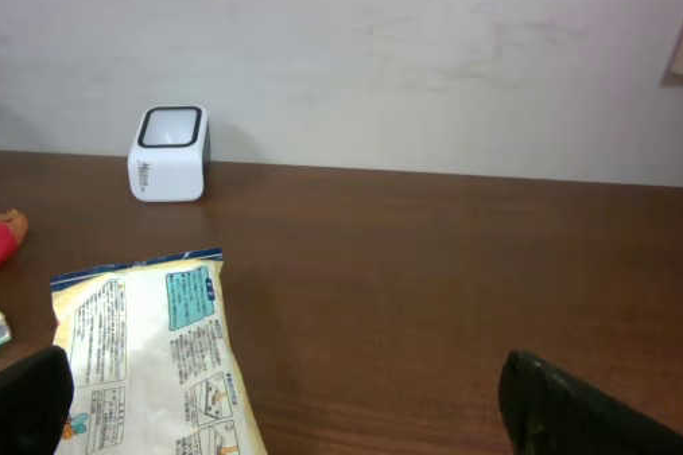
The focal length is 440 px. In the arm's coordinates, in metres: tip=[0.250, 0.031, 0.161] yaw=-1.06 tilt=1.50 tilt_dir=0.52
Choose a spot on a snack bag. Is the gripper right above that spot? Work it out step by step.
Snack bag: pixel (159, 403)
Spot straight below the gripper: below the picture
Offset right in the picture ≈ -0.075 m
Offset up in the picture ≈ 0.103 m
Picture right, in the arm's axes = (cos(yaw), sin(yaw)) = (cos(-1.06), sin(-1.06)) = (0.489, -0.872)
Picture up, in the arm's axes = (-sin(yaw), cos(yaw)) = (0.872, 0.489)
Move = offset right · picture right + offset up · picture up = -0.075 · (0.489, -0.872) + 0.103 · (0.872, 0.489) = (0.053, 0.116) m
Target = tip + move = (0.250, 0.031) + (0.053, 0.116) = (0.303, 0.147) m
Distance to move = √(0.053² + 0.116²) = 0.128 m
Lined up (within 0.02 m)? 0.128 ≥ 0.02, so no
